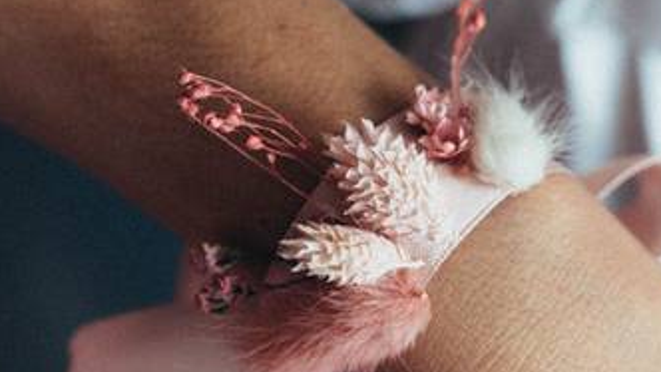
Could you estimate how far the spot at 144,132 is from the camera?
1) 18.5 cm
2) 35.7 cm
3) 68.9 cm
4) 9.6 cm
2
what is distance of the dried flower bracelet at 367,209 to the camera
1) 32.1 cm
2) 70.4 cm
1
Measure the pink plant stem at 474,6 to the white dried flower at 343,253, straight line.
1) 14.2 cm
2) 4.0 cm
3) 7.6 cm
3
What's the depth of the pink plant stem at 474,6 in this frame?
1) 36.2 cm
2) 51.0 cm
1
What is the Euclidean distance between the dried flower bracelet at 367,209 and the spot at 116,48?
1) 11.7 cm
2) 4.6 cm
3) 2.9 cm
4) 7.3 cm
4
